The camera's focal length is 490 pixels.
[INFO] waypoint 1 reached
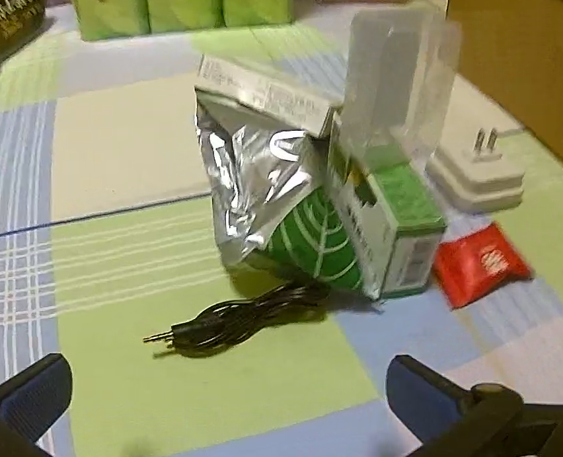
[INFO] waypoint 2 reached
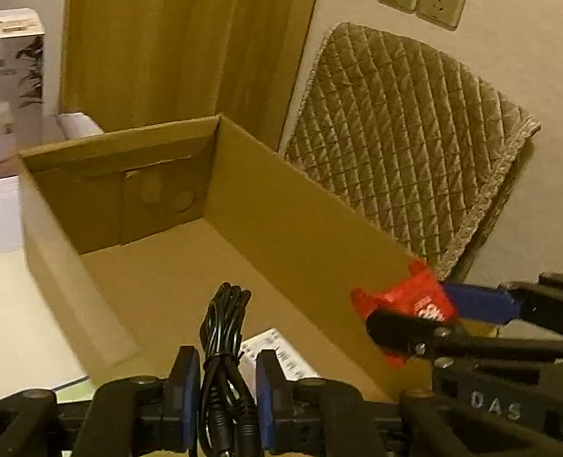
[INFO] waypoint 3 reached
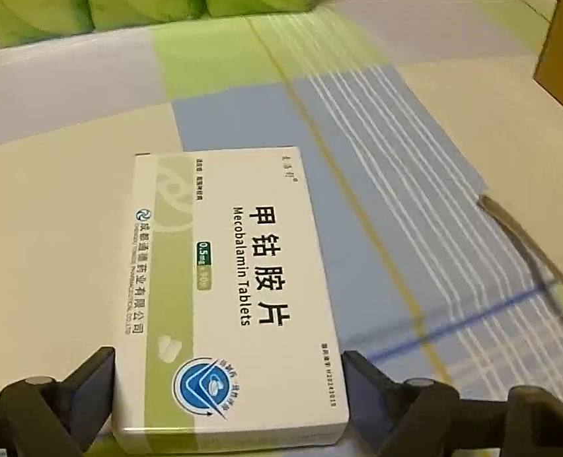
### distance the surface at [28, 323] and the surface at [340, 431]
Looks like 4.9 inches.

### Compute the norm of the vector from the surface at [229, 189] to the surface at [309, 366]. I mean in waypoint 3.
2.9 inches or so.

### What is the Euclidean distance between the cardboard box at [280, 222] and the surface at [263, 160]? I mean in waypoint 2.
My estimate is 2.3 inches.

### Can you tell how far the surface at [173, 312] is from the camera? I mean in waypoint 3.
Looks like 5.8 inches.

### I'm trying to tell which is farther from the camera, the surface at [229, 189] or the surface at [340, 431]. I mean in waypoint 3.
It would be the surface at [229, 189].

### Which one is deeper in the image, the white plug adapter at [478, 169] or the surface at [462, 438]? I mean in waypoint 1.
The farther one is the white plug adapter at [478, 169].

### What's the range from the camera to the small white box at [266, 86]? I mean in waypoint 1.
Somewhere near 13.6 inches.

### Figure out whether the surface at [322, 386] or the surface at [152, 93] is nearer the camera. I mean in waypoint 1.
Should be the surface at [322, 386].

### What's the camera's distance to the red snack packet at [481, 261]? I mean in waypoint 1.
Roughly 10.8 inches.

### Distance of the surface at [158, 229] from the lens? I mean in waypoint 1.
Estimated at 11.9 inches.

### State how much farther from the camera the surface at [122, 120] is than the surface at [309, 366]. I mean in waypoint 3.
Something like 4.5 inches.

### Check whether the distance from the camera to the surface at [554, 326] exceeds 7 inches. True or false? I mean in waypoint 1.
True

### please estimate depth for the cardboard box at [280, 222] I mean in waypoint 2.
That's 18.0 inches.

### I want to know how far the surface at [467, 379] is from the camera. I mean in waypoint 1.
Its depth is about 9.3 inches.

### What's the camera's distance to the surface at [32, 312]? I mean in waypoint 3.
It's about 6.9 inches away.

